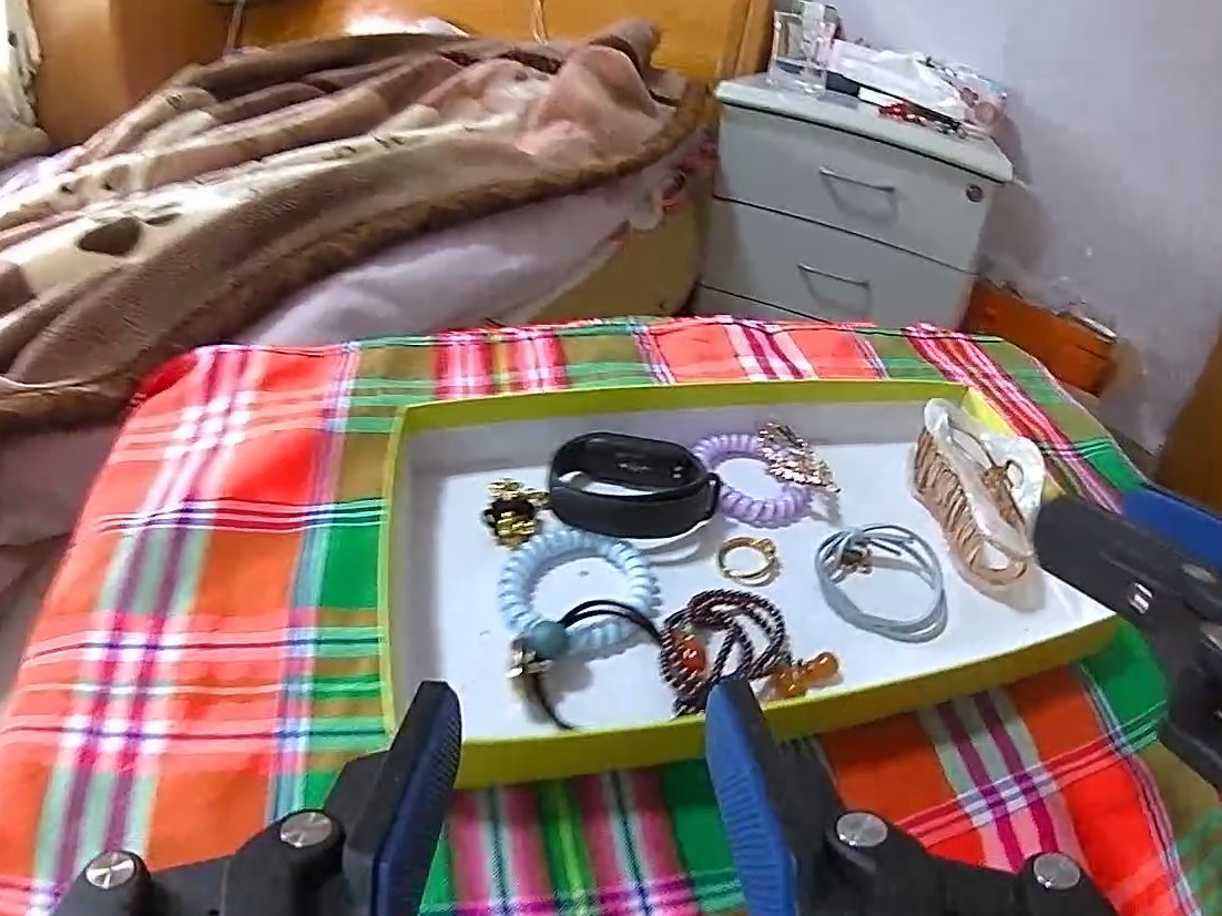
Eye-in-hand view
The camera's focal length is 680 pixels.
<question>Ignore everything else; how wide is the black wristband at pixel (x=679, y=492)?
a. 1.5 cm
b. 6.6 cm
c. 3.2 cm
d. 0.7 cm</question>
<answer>b</answer>
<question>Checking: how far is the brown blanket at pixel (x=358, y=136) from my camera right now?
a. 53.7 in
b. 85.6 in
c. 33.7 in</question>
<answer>c</answer>
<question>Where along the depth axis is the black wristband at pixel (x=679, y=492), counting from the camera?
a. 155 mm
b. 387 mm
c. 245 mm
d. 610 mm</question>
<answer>c</answer>
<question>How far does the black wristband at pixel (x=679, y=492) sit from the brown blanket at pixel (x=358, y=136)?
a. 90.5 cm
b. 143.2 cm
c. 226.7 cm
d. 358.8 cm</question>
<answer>a</answer>
